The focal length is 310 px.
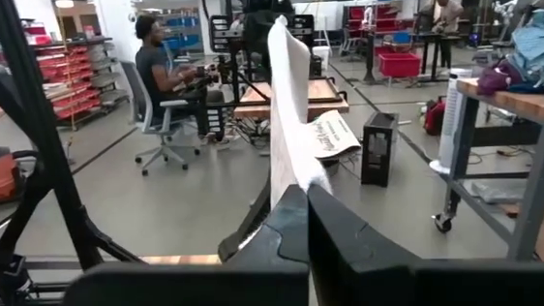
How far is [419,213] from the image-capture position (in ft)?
7.575

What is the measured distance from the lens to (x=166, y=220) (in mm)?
2433

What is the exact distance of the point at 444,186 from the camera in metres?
2.611

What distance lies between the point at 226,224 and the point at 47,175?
1.743 meters

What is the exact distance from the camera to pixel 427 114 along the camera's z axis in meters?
3.564

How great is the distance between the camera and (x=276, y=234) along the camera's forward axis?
69 millimetres

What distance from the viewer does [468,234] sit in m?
2.044

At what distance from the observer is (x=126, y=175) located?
3.195m

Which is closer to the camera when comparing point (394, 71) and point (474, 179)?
point (474, 179)

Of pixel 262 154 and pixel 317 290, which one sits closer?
pixel 317 290

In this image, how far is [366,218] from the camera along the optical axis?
2.320m

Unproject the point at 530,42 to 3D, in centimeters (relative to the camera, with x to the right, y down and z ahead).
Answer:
(116.8, -50.0, 137.2)

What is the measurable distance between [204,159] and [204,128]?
114.3 cm

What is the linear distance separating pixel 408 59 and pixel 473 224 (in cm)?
252.4

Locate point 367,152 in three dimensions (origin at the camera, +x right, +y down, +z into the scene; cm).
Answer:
(83.3, -0.6, 272.2)

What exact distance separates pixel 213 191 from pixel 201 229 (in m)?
0.534

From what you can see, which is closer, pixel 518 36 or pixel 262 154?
pixel 518 36
